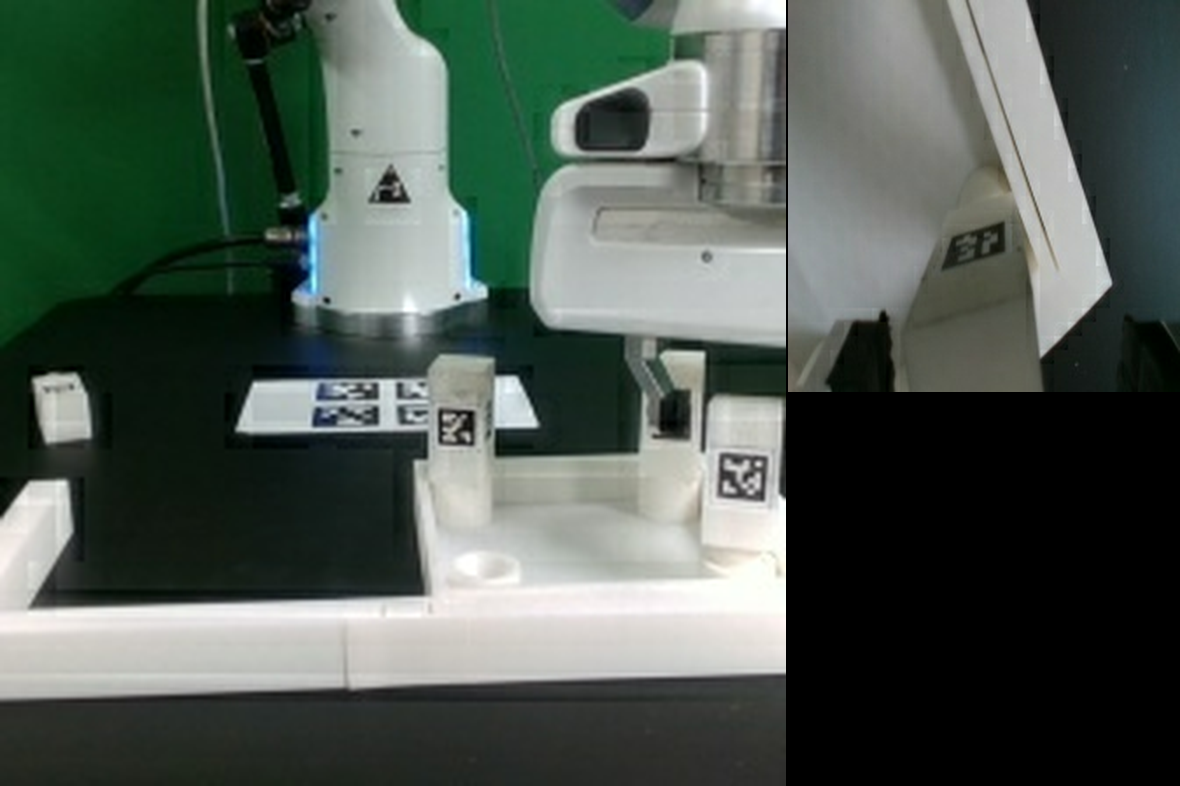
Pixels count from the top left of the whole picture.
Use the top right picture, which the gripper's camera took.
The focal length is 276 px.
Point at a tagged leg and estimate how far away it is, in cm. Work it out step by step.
Pixel: (972, 289)
Edges: (919, 288), (1029, 278)
Size in pixels = sqrt((1029 - 919)^2 + (288 - 278)^2) = 110 px
True size ≈ 4.0 cm
Distance from the camera = focal length * true size / size in pixels = 276 * 4.0 / 110 = 10.0 cm
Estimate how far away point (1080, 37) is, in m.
0.14
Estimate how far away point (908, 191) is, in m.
0.15
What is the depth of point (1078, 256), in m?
0.14
